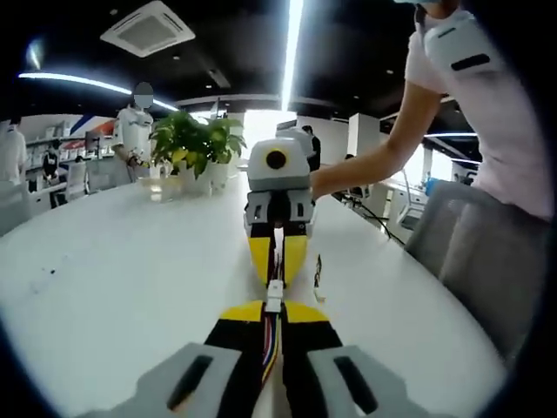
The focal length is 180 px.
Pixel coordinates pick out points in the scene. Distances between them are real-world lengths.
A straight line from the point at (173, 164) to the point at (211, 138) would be 15.6 centimeters long.
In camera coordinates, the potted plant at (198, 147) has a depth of 53.5 centimeters.
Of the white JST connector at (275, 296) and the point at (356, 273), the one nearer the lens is the white JST connector at (275, 296).
